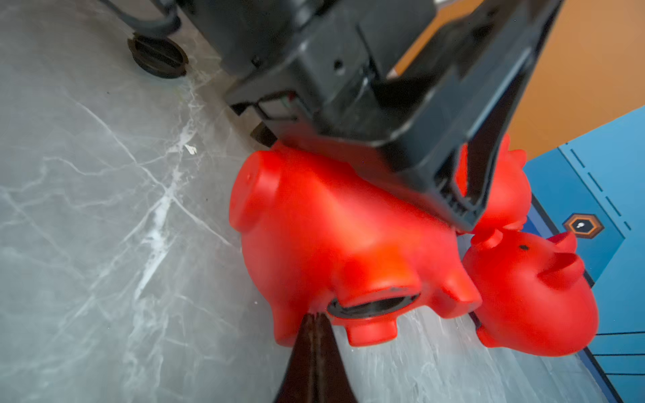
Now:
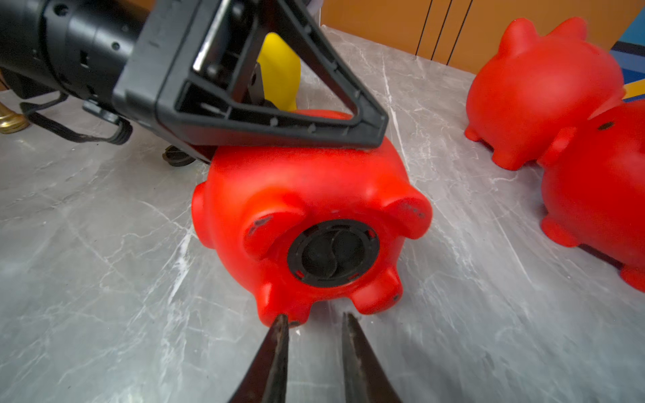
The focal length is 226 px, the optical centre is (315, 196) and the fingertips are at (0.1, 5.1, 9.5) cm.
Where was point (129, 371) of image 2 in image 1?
[68, 399]
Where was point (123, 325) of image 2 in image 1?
[52, 325]
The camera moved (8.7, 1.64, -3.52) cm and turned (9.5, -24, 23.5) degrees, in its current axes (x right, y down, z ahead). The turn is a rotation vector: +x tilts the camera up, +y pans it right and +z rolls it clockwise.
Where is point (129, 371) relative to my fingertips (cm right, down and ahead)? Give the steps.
Same point in image 1: (68, 399)
Lens distortion: small
With the camera's turn undone = (68, 399) rotated by (-9.5, 24, -23.5) degrees = (280, 477)
Shift in x = 280 - 129 = 151 px
Pixels from centre = 280 - 315 = -35 px
Depth = (focal length * move right - pixels from centre * move ahead) / shift = (226 * 8.7 - (-35) * (-3.52)) / 151 = (1966.2 - 123.2) / 151 = 1843 / 151 = 12.2 cm
Right of the camera ≈ -10.0 cm
Down from the camera ≈ 8.8 cm
From the fingertips = (right, down, depth) - fingertips = (-10.0, 8.8, 12.2) - (0.1, 5.1, 9.5) = (-10.1, 3.7, 2.7) cm
Between the fingers? no
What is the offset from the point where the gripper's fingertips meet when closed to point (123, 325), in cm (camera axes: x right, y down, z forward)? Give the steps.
Same point in image 1: (52, 325)
Lens distortion: small
With the camera's turn undone = (52, 325) rotated by (-9.5, 24, -23.5) degrees = (250, 401)
Shift in x = 250 - 123 = 127 px
Pixels from centre = 250 - 315 = -65 px
Depth = (focal length * move right - pixels from centre * move ahead) / shift = (226 * 8.7 - (-65) * (-3.52)) / 127 = (1966.2 - 228.8) / 127 = 1737.4 / 127 = 13.7 cm
Right of the camera ≈ -11.6 cm
Down from the camera ≈ 7.3 cm
From the fingertips = (right, down, depth) - fingertips = (-11.6, 7.3, 13.7) - (0.1, 5.1, 9.5) = (-11.7, 2.2, 4.2) cm
Between the fingers? no
